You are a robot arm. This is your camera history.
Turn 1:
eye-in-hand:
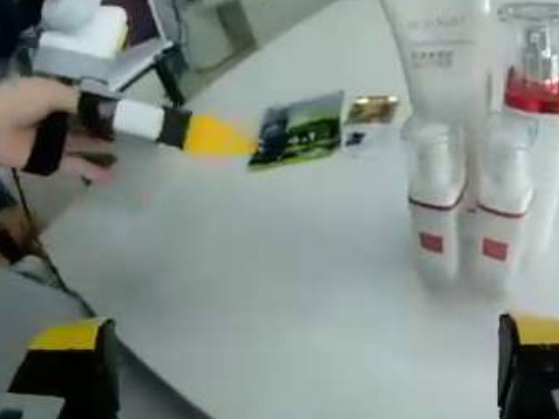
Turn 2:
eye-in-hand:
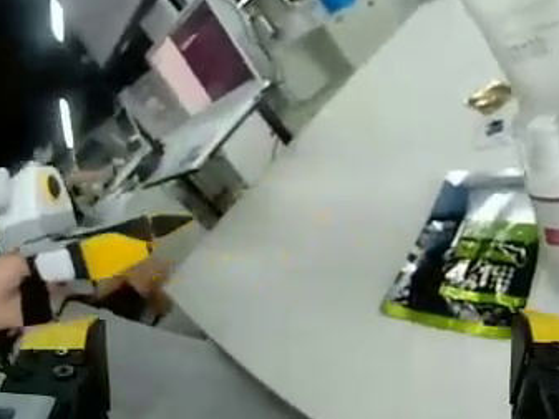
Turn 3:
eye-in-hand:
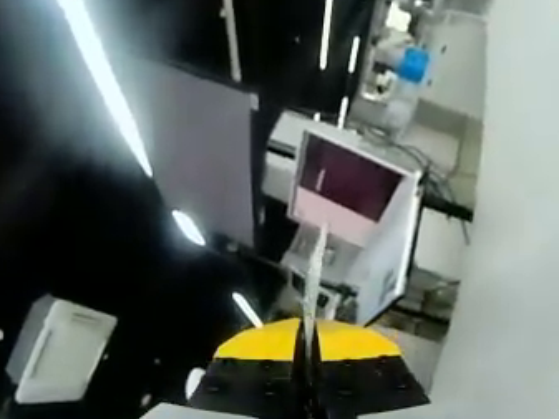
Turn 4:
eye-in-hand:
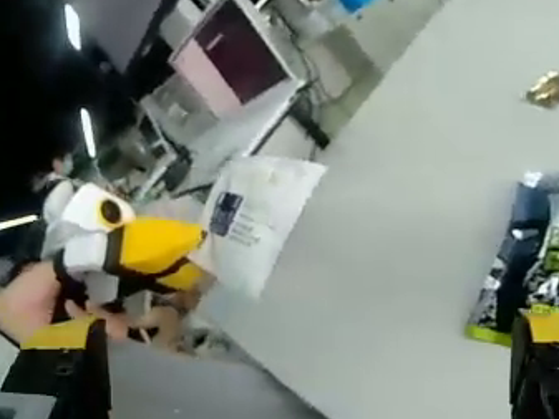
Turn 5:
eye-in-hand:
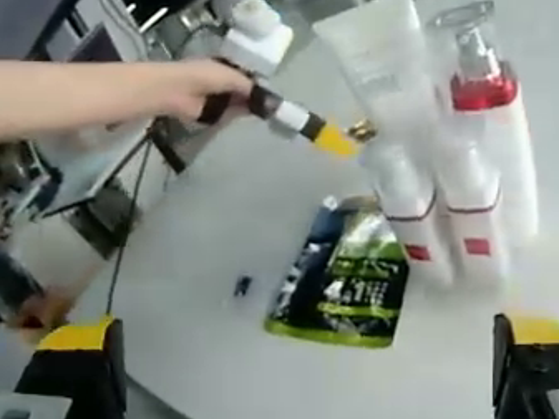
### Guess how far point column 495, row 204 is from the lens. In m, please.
approximately 0.155 m

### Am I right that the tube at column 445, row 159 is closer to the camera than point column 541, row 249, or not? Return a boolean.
true

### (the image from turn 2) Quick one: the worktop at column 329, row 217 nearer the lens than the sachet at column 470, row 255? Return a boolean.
false

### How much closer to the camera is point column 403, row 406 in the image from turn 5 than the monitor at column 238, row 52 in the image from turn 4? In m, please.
0.503 m

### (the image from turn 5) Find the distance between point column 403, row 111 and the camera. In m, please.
approximately 0.189 m

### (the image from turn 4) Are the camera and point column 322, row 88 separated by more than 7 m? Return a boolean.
false

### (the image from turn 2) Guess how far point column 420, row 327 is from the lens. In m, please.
approximately 0.231 m

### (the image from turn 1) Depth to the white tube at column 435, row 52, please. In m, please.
approximately 0.157 m

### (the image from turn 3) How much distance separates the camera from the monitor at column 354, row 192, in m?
approximately 0.750 m

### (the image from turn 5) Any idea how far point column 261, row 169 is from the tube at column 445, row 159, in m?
approximately 0.405 m

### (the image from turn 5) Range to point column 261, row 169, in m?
approximately 0.542 m

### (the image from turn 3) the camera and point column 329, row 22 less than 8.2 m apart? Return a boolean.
true

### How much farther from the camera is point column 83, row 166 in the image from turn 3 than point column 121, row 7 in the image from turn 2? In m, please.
1.623 m

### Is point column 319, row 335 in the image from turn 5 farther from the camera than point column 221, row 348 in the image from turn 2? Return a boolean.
false

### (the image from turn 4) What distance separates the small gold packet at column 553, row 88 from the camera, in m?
approximately 0.300 m

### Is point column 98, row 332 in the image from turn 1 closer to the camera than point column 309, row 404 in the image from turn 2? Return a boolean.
true

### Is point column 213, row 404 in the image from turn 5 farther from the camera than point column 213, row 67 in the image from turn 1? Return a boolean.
false

